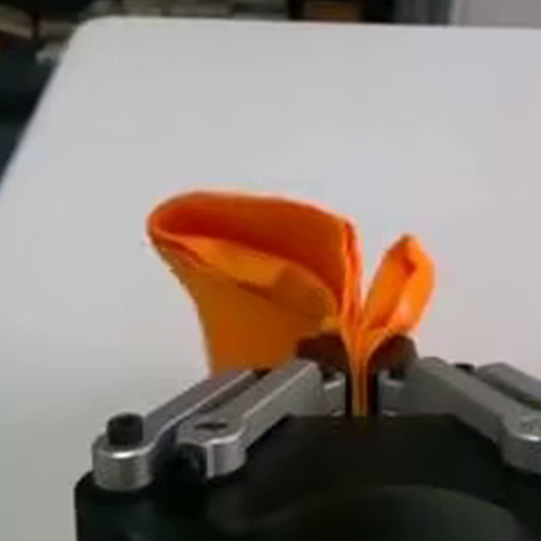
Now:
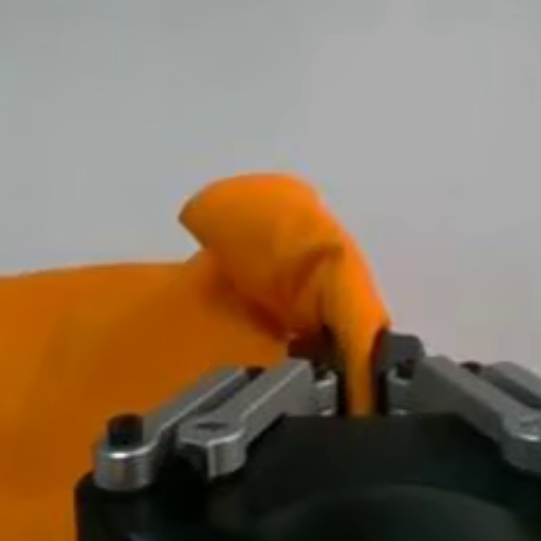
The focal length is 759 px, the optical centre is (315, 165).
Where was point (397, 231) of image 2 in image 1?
out of view
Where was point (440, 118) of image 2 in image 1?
out of view
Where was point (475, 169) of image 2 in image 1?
out of view
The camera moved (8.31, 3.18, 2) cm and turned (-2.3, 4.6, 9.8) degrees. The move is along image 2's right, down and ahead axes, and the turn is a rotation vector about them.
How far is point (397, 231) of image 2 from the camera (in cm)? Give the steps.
Match in image 1: out of view, so can't triangulate
Estimated depth ≈ 35.5 cm
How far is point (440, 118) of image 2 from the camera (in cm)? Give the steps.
Match in image 1: out of view, so can't triangulate
Estimated depth ≈ 42.1 cm
